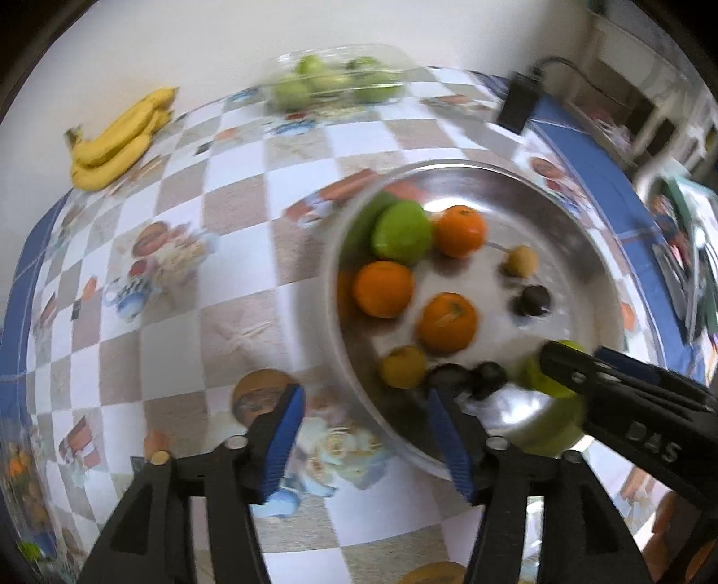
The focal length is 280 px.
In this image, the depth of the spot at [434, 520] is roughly 13.6 cm.
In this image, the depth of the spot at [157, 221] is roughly 20.8 cm.
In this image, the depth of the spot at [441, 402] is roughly 9.7 cm.
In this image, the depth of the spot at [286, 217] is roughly 20.4 cm.
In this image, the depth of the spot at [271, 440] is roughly 7.7 cm.
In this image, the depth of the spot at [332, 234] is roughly 16.2 cm.
